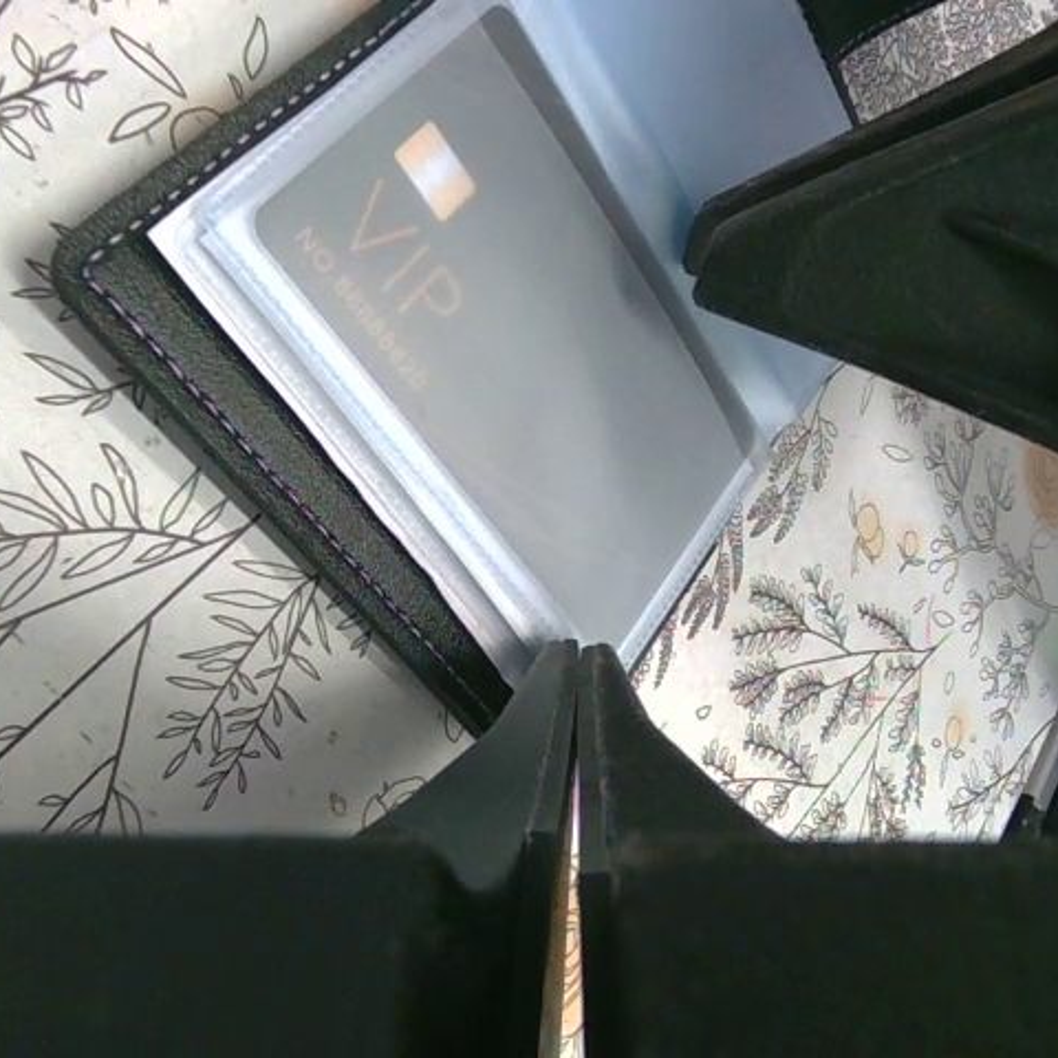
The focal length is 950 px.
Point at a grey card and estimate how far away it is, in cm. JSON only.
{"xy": [441, 230], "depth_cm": 12.9}
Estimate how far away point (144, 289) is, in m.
0.105
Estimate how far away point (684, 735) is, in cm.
17.8
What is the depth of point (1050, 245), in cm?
12.9
